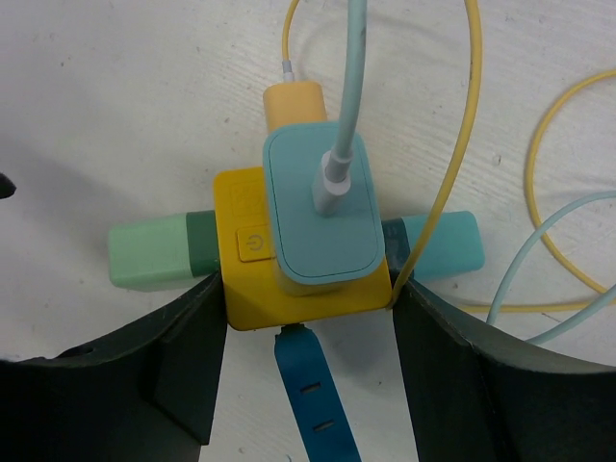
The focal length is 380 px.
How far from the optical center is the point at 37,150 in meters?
0.247

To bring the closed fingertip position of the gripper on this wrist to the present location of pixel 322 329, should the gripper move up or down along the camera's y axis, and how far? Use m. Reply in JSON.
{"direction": "down", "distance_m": 0.035}

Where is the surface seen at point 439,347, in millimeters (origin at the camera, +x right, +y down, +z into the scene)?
(31, 28, 94)

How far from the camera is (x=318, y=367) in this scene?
12.8cm

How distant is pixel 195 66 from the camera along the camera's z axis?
0.215m

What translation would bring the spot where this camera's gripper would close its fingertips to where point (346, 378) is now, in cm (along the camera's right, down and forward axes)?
(1.9, 6.3, 6.5)

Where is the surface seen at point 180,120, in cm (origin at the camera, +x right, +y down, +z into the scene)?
(-7.9, -6.8, 22.1)

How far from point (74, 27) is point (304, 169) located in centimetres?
22.8

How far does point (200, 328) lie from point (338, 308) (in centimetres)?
4.7

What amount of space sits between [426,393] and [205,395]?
0.209ft

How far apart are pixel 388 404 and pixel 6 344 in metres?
0.273

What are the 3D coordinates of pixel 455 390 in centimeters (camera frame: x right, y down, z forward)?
(3.1, 3.4, 8.3)

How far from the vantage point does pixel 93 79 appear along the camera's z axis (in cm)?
23.1

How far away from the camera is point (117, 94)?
22.9cm

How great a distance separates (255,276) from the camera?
0.431 ft

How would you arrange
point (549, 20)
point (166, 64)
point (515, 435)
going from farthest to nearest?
point (166, 64)
point (549, 20)
point (515, 435)

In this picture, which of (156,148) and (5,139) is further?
(5,139)

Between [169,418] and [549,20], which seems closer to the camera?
[169,418]

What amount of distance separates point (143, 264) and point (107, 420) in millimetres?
91

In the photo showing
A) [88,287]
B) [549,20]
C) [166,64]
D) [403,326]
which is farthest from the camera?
[88,287]

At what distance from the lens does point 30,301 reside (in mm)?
262

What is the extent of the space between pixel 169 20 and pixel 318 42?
0.090m

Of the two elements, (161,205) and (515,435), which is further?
(161,205)

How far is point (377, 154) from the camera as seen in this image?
0.197 metres

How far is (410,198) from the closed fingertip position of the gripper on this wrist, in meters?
0.078

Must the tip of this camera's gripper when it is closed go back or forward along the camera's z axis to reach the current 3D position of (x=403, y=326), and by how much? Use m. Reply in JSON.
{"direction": "back", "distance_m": 0.020}

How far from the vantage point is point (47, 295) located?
258 mm
